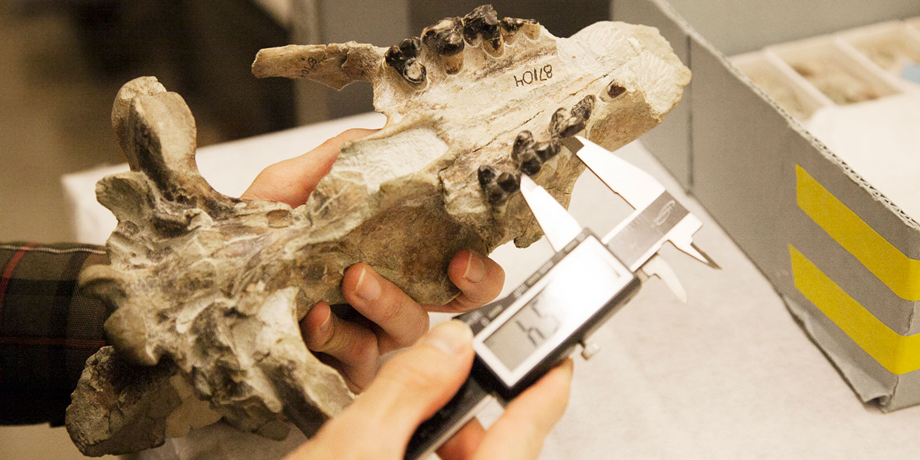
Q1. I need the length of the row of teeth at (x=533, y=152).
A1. ~4.4 centimeters

